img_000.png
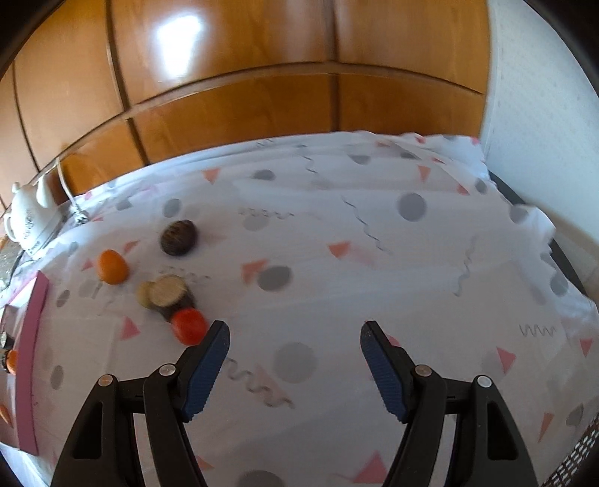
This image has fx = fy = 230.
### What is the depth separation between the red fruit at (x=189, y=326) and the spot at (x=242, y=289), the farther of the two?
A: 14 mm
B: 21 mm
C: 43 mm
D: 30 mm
C: 43 mm

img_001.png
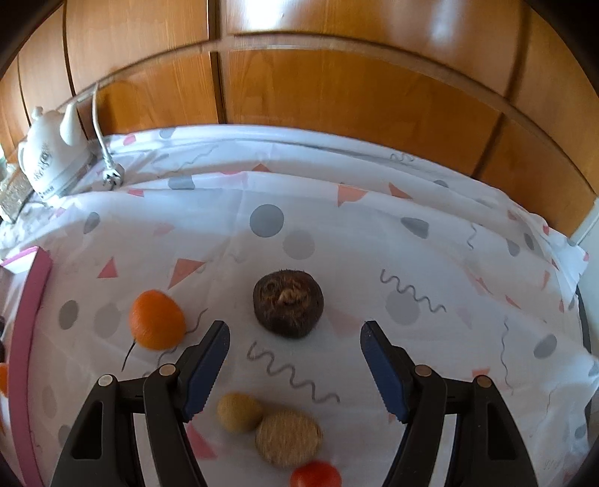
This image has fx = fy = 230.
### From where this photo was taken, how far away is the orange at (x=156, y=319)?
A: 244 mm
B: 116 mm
B: 116 mm

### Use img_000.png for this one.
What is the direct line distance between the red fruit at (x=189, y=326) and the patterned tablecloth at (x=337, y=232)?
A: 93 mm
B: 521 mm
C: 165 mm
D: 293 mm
C: 165 mm

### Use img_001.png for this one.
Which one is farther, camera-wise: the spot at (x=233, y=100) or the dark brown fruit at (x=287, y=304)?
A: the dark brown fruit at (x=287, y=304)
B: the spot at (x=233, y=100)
B: the spot at (x=233, y=100)

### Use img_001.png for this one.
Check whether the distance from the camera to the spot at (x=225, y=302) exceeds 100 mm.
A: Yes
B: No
A: Yes

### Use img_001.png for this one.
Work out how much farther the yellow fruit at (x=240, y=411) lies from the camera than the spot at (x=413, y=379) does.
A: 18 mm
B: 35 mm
B: 35 mm

